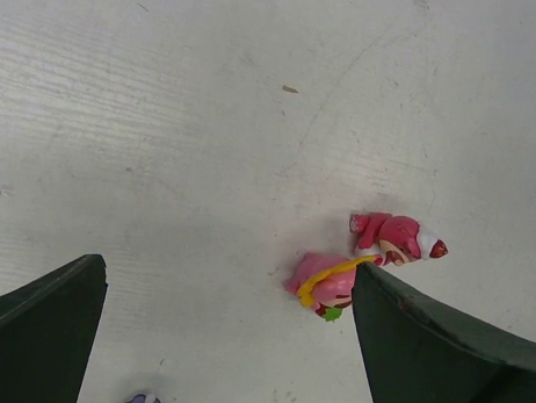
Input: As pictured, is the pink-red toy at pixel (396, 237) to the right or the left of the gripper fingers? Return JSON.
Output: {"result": "right"}
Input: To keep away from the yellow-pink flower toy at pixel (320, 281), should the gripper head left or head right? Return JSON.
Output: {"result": "left"}
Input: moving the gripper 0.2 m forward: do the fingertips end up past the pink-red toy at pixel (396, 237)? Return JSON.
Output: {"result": true}
